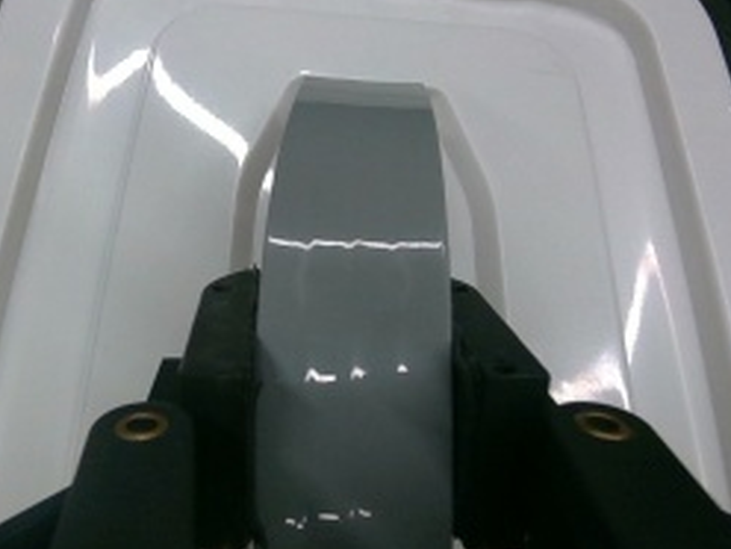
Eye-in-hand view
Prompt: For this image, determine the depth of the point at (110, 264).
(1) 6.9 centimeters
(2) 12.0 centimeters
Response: 2

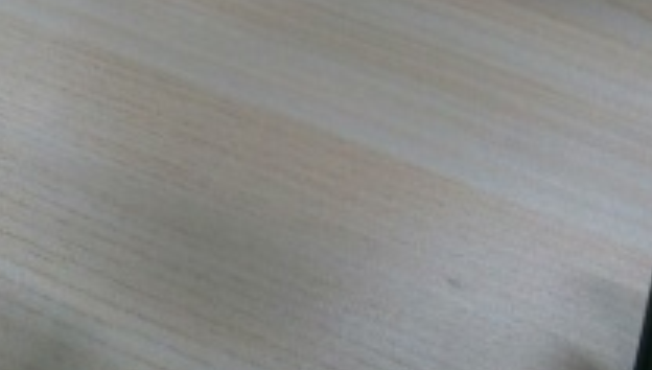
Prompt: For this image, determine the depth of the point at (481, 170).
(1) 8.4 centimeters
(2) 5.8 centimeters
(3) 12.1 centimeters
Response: 3

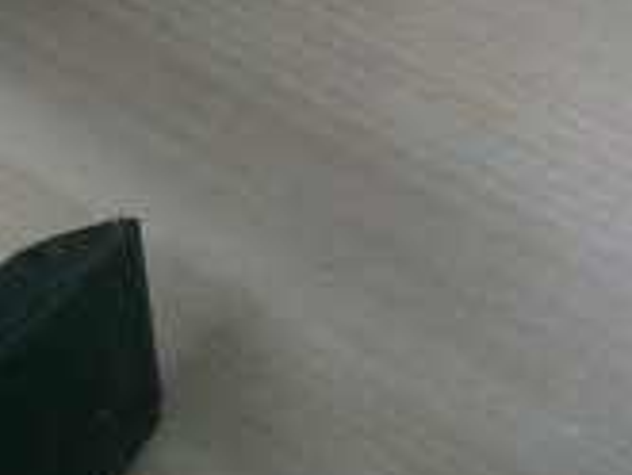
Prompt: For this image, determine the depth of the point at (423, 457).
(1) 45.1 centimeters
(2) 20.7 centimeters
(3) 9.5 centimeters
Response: 3

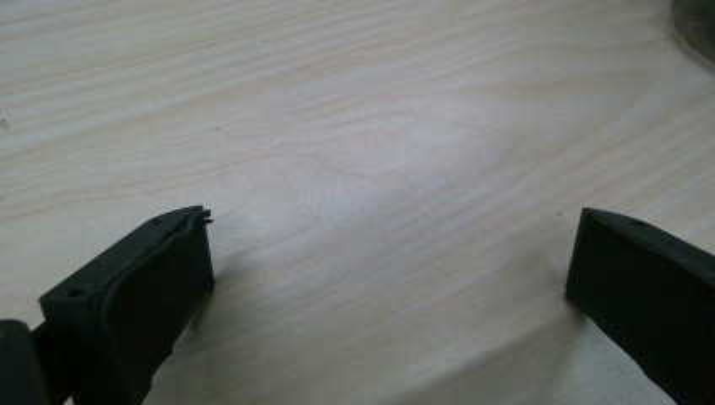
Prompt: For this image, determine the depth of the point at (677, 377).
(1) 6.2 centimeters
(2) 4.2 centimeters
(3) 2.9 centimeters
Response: 1

